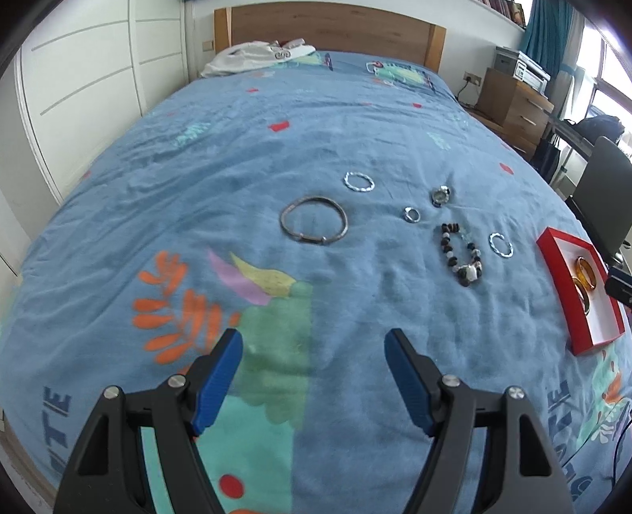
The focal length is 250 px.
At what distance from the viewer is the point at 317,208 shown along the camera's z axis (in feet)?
0.883

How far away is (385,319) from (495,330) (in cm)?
12.3

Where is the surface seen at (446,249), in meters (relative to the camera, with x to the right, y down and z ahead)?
(0.144, -0.009, 0.244)

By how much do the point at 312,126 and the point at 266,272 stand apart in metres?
0.323

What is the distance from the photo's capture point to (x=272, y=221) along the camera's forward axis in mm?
252

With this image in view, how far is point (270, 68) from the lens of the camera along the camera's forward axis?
0.925 metres

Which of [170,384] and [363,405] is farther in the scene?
[363,405]

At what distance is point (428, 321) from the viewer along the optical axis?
19.6 cm

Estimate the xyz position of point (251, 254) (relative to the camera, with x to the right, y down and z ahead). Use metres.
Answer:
(-0.061, -0.003, 0.226)

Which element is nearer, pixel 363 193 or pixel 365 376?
pixel 365 376

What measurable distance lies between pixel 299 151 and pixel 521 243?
358 millimetres

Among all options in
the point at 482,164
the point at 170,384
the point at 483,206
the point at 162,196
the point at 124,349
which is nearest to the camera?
the point at 170,384

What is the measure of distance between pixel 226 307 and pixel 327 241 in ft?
0.377

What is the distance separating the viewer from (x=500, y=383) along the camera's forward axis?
0.511 ft

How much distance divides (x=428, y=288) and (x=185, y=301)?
0.225m

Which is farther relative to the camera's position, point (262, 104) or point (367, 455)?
point (262, 104)

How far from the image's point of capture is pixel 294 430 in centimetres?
13.9

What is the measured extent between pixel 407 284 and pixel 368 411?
120 millimetres

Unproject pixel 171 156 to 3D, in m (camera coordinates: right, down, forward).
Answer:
(-0.249, -0.177, 0.345)

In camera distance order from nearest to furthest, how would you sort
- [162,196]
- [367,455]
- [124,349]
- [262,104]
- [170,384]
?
[170,384]
[367,455]
[124,349]
[162,196]
[262,104]

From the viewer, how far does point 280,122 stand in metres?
0.419

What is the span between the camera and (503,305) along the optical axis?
20.4cm

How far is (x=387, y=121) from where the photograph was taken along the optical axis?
481mm
